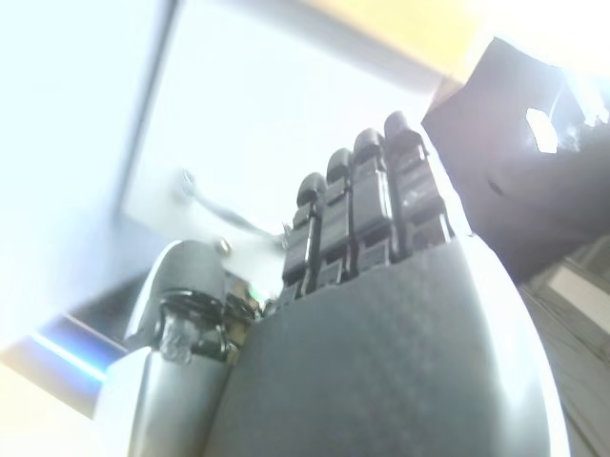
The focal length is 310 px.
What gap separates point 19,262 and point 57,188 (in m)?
0.075

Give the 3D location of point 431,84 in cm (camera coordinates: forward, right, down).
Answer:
(25.6, 8.6, -13.0)

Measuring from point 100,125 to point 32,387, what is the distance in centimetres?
51.9

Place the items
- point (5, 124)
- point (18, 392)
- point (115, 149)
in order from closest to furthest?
point (5, 124), point (115, 149), point (18, 392)

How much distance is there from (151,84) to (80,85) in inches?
3.06

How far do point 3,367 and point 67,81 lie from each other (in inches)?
22.44

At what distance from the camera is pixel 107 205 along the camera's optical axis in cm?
34.5

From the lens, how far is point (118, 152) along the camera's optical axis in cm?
32.0

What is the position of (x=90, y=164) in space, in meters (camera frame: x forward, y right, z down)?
(0.296, -0.224, -0.075)

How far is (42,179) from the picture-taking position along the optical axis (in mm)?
256

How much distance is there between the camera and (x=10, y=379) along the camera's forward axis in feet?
1.682

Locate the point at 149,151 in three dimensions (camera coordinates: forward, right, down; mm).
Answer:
(341, -193, -100)

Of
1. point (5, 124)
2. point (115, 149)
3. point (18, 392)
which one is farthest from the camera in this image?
point (18, 392)

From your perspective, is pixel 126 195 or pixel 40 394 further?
pixel 40 394

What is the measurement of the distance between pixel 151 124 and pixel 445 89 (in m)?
0.292

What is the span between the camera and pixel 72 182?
288 mm

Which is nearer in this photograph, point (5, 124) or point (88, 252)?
point (5, 124)

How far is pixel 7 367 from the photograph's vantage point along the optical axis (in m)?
0.523

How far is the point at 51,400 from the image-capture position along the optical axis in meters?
0.518

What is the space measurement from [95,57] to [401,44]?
0.241 meters

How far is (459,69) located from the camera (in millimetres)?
238

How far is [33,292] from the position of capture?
0.309 meters

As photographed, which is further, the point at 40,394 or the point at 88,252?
the point at 40,394
